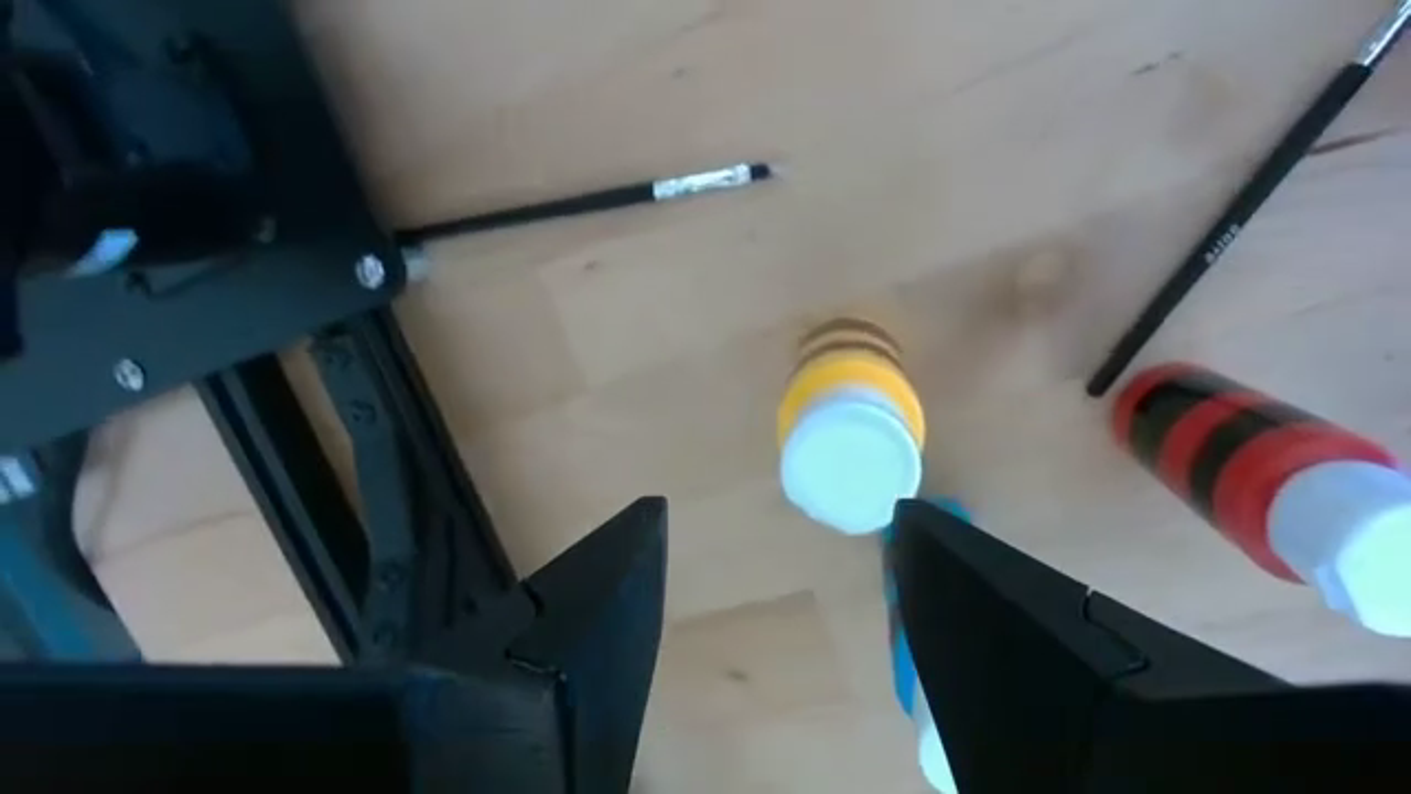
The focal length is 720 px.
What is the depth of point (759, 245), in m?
0.226
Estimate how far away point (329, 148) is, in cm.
21.5
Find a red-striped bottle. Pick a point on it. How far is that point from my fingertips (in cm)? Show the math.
Where the fingertips would meet: pixel (778, 529), depth ≈ 11.0 cm
Red-striped bottle: pixel (1295, 486), depth ≈ 14.3 cm
Forward = object depth − fingertip depth = 14.3 − 11.0 = 3.3 cm
Right of the fingertips ≈ 10.8 cm
Down from the fingertips ≈ -0.2 cm
Total distance = √(forward² + right² + down²) = √(3.3² + 10.8² + (-0.2)²) = 11.3 cm
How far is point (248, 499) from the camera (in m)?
0.285
